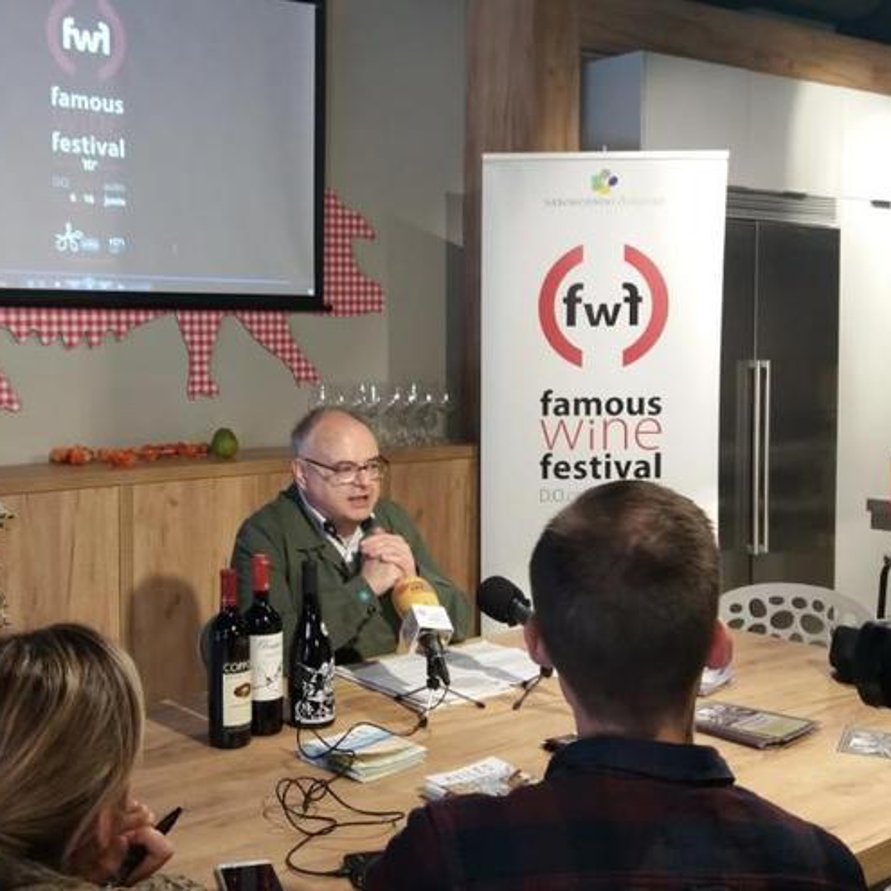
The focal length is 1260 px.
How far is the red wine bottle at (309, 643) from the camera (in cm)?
213.9
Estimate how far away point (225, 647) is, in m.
2.027
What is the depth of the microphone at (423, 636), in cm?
227.0
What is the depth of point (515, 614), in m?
2.260
